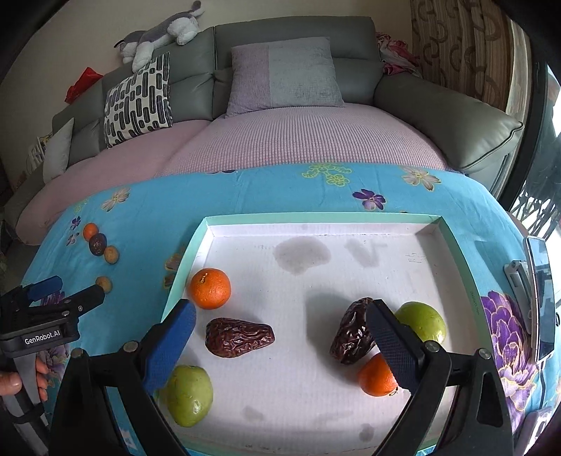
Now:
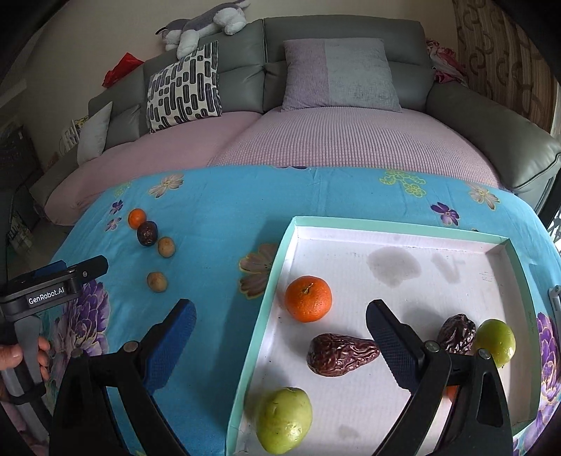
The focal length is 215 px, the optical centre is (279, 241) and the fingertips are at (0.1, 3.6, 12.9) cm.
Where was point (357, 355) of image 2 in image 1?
[246, 337]
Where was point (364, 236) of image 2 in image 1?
[273, 228]
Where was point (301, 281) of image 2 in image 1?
[200, 273]
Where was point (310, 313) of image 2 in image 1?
[207, 300]
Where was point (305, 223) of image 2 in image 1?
[216, 222]
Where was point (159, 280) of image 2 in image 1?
[104, 283]
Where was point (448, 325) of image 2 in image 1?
[350, 310]
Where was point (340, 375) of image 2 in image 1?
[234, 356]
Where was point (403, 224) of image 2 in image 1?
[313, 213]
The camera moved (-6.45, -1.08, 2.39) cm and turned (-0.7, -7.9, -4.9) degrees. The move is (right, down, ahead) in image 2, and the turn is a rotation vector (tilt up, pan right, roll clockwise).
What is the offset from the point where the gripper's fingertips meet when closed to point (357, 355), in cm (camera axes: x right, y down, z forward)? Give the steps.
Match in image 1: (246, 337)
Lens distortion: too large to triangulate
Depth ~ 12.9 cm
Right of the camera ~ 5.5 cm
Down from the camera ~ 8.0 cm
Offset = (right, down, depth) - fingertips = (5.5, 8.0, 12.9) - (0.1, 3.6, 12.9) = (5.4, 4.4, 0.0) cm
Would closing now pinch that exact spot? no
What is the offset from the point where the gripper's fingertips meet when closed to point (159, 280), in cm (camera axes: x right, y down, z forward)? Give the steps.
Match in image 1: (104, 283)
Lens distortion: too large to triangulate
Depth ~ 21.3 cm
Right of the camera ~ -13.5 cm
Down from the camera ~ 4.5 cm
Offset = (right, down, depth) - fingertips = (-13.5, 4.5, 21.3) - (0.1, 3.6, 12.9) = (-13.6, 0.9, 8.4) cm
Would closing now pinch that exact spot? no
